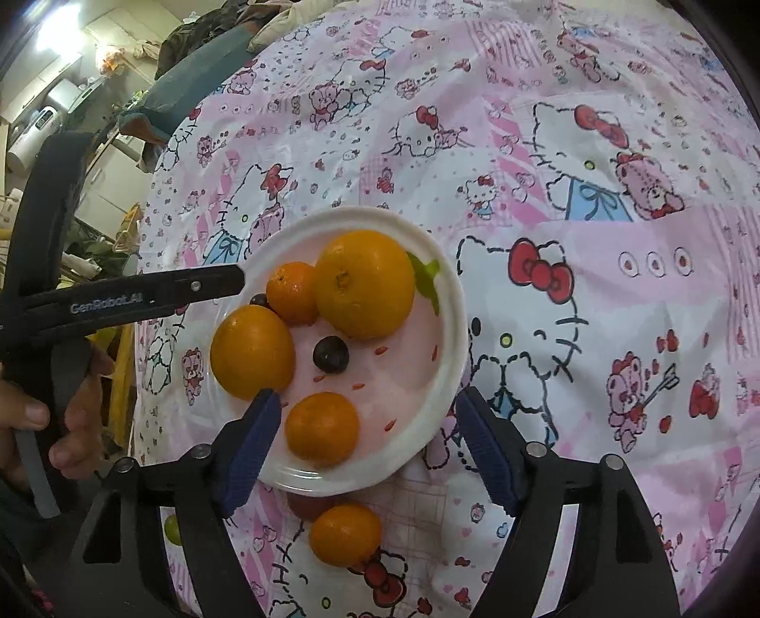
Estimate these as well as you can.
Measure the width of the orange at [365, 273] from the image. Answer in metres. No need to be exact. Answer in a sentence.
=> The width of the orange at [365, 273] is 0.06 m.
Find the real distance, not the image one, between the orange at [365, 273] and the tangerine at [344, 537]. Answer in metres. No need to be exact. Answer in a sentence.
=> The distance from the orange at [365, 273] to the tangerine at [344, 537] is 0.14 m.
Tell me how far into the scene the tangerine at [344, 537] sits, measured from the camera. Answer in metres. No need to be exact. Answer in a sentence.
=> The depth of the tangerine at [344, 537] is 0.12 m.
